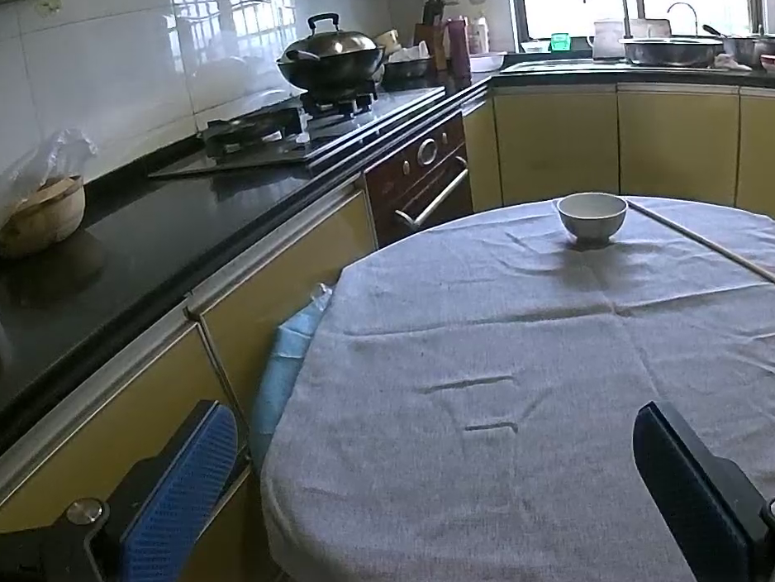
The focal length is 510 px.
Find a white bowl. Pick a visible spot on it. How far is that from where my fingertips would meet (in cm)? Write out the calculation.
Where the fingertips would meet: at (427, 399), depth: about 13.1 cm
White bowl: at (591, 217), depth: about 74.3 cm
Forward = object depth - fingertip depth = 74.3 - 13.1 = 61.2 cm
Right of the fingertips: about 24.7 cm
Down from the fingertips: about -10.8 cm
Total distance = sqrt(forward^2 + right^2 + down^2) = sqrt(61.2^2 + 24.7^2 + (-10.8)^2) = 66.9 cm
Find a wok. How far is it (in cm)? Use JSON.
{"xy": [334, 60], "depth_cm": 121.1}
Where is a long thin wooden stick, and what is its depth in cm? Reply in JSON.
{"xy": [755, 269], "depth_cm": 63.3}
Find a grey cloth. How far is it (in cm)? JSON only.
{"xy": [515, 399], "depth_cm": 49.7}
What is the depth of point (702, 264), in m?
0.675
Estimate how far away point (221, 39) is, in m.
1.212
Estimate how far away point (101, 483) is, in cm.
38.7
